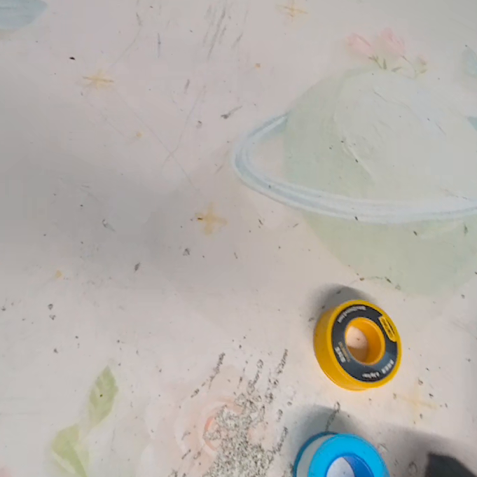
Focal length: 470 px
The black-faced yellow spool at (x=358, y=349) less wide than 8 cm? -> yes
